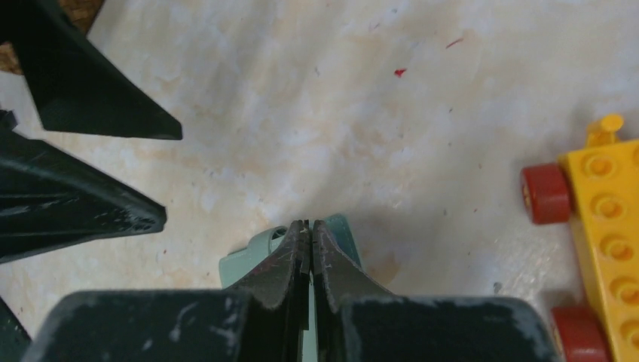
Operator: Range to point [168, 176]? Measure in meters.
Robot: Looks like 0.256 meters.
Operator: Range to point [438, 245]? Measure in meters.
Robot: Looks like 0.174 meters.
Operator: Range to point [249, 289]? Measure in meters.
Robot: Looks like 0.076 meters.
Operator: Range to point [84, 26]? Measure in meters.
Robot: Looks like 0.293 meters.
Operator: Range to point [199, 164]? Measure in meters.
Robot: Looks like 0.243 meters.
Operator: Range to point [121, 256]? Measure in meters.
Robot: Looks like 0.279 meters.
